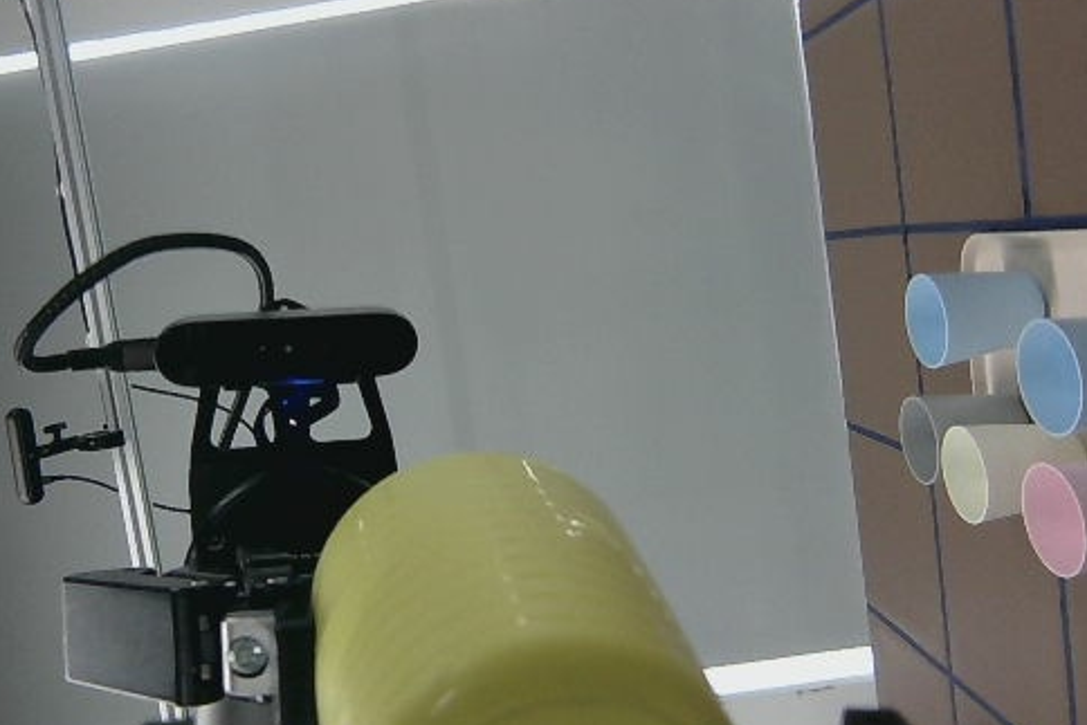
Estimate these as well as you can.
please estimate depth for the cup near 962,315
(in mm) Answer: 805 mm
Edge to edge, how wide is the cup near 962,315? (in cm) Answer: 6.4 cm
